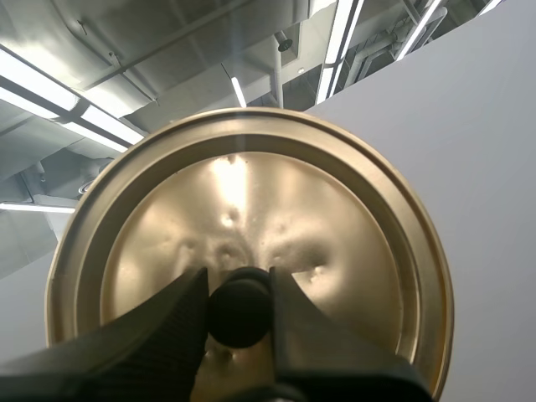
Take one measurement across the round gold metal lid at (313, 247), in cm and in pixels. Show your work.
True size ≈ 16.1 cm
Opposite edges: (76, 213), (446, 266)
Size in the image = sqrt((446 - 76)^2 + (266 - 213)^2) = 374 px
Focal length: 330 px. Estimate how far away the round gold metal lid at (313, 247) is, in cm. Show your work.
Depth = focal length * true size / size in the image = 330 * 16.1 / 374 = 14.2 cm
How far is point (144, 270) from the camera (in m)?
0.145
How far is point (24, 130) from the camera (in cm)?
193.4
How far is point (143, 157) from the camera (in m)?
0.148
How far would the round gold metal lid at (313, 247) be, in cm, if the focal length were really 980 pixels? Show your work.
Depth = focal length * true size / size in the image = 980 * 16.1 / 374 = 42.2 cm
